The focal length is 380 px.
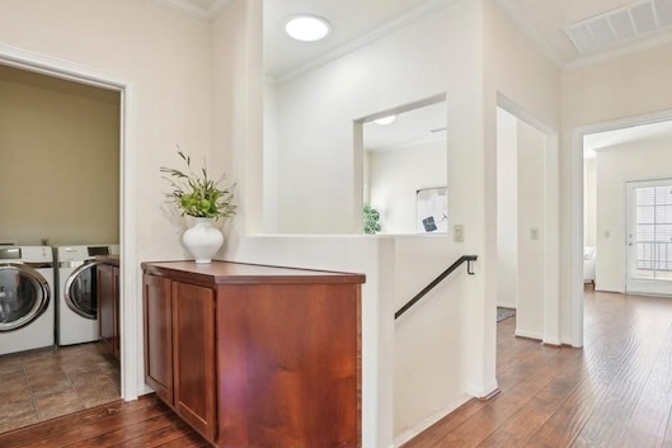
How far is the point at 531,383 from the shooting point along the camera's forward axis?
2.73m

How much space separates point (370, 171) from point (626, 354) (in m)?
5.00

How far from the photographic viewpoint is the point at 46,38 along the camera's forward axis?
2.22 meters

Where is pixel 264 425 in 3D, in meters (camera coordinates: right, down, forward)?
(-0.32, 0.92, 1.70)

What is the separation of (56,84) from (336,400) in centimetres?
408

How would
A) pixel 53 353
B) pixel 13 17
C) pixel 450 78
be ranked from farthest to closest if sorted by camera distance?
1. pixel 53 353
2. pixel 450 78
3. pixel 13 17

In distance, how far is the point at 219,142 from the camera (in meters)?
2.82

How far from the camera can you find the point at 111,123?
4333 mm

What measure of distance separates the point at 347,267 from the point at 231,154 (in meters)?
1.37

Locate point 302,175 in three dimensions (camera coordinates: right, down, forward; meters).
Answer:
(-0.34, -0.49, 3.98)

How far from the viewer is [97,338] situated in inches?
143

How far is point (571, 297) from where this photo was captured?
3.63m

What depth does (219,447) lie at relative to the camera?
1754mm

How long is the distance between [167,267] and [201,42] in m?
1.75

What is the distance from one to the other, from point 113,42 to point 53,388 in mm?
2340

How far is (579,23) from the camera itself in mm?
3093

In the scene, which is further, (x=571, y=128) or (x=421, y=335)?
(x=571, y=128)

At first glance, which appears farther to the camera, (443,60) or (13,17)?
(443,60)

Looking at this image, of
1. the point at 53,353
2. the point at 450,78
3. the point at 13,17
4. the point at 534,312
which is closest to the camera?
the point at 13,17

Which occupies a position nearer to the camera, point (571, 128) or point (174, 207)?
point (174, 207)

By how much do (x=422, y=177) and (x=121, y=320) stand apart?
5.31 m

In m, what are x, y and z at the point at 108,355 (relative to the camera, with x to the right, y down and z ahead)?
(-1.98, 1.15, 3.26)

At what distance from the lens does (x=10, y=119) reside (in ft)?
12.3
